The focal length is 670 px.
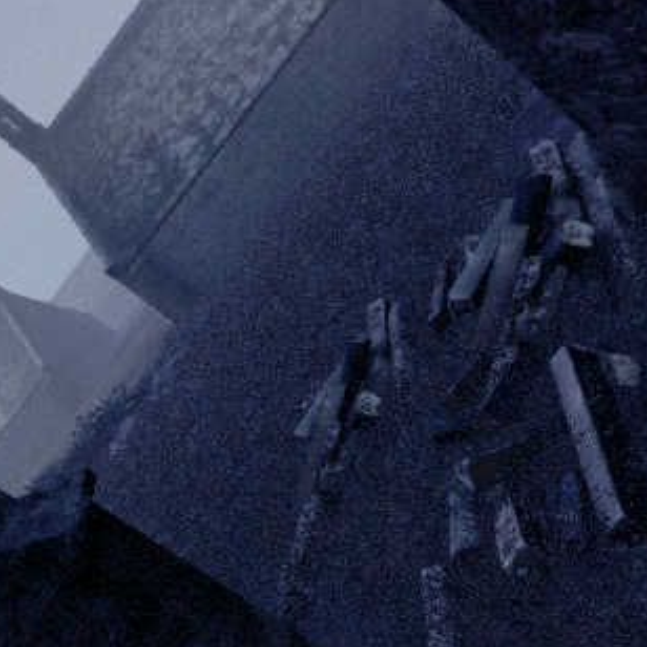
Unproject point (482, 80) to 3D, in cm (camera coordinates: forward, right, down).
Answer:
(1005, 226, -357)

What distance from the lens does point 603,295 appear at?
4238mm

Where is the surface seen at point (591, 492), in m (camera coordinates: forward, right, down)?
(3.28, 1.20, 0.76)

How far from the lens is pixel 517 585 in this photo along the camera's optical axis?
3.15 metres

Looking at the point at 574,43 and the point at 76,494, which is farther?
the point at 574,43

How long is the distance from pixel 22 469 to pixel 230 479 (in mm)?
39205

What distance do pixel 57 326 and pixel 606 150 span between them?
46.6 metres

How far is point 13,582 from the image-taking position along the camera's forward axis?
1959 mm

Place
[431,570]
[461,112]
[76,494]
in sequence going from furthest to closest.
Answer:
[461,112]
[431,570]
[76,494]

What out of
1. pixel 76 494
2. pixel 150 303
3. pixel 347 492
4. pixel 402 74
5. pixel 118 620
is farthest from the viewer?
pixel 150 303

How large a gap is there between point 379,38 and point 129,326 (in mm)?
37405

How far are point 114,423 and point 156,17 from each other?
1751 cm

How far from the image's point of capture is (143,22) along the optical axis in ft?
86.8

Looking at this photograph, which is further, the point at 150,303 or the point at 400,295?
the point at 150,303

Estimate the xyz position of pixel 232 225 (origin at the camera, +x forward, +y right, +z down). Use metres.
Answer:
(23.38, -3.33, -3.48)

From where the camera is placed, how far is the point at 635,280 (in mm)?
3866

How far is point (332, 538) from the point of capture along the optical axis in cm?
476

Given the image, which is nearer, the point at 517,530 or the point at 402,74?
the point at 517,530

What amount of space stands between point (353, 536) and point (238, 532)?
6.44 ft

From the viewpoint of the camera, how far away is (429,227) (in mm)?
6906

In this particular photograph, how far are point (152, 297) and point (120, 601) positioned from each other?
71.9 ft

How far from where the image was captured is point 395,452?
196 inches

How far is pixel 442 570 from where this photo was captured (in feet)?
12.1
